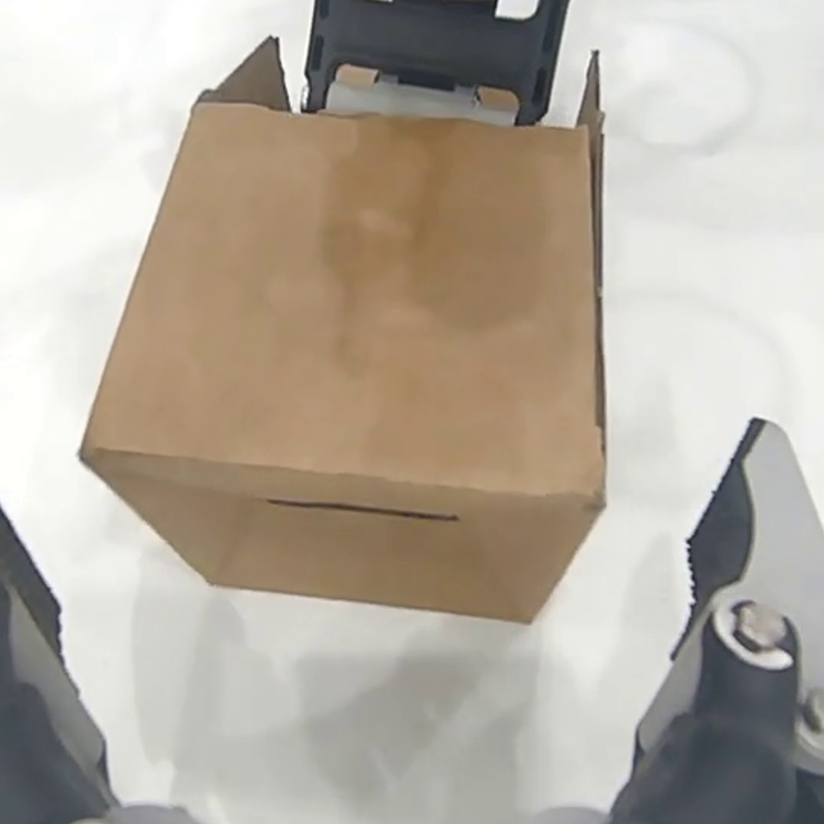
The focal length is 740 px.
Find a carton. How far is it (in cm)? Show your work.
Position in the image: (367, 304)
Opposite edges: (124, 308), (602, 349)
Size in pixels = √((602 - 124)² + (349 - 308)²) = 480 px
Actual size ≈ 7.8 cm
Distance from the camera = focal length × actual size / size in pixels = 740 × 7.8 / 480 = 12.0 cm
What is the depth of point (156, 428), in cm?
10.9
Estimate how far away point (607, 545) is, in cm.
18.2
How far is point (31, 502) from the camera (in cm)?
19.5
